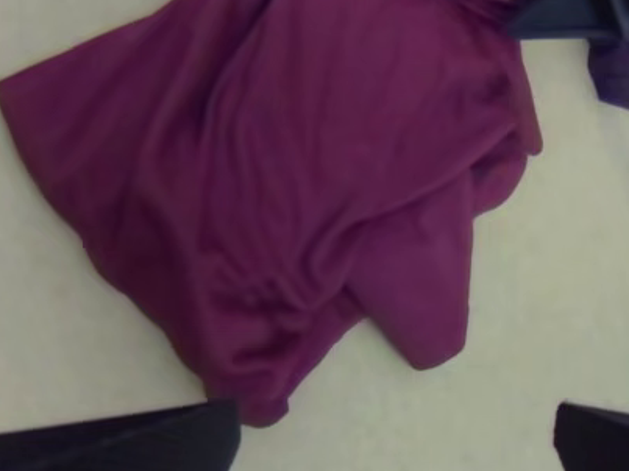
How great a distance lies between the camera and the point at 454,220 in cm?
29.6

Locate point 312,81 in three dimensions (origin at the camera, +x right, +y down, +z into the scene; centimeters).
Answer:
(-0.2, -7.9, 26.9)

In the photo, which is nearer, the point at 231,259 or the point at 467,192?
the point at 231,259

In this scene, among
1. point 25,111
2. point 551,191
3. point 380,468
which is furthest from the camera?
point 551,191

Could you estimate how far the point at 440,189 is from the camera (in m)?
0.293

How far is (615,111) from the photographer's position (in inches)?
19.07

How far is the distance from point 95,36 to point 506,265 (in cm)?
29.5

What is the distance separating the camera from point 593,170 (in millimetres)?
438

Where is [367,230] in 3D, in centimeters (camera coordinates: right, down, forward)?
(2.7, -0.3, 27.6)

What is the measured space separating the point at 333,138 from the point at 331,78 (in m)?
0.033

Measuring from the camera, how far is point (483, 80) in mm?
319

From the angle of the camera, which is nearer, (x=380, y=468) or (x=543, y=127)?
(x=380, y=468)

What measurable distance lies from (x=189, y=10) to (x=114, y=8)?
0.134ft

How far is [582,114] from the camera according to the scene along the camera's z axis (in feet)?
1.461

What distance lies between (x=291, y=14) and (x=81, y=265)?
16.2 cm

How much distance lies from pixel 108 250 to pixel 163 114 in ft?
0.213

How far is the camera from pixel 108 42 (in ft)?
0.778

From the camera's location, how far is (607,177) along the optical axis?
1.476ft

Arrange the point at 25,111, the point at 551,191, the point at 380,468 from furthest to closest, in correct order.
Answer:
the point at 551,191, the point at 380,468, the point at 25,111

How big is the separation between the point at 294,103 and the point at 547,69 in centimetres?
28.2

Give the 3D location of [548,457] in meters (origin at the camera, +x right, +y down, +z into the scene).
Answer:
(0.171, 0.165, 0.348)

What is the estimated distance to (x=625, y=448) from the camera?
0.232 ft

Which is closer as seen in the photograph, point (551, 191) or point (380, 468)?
point (380, 468)
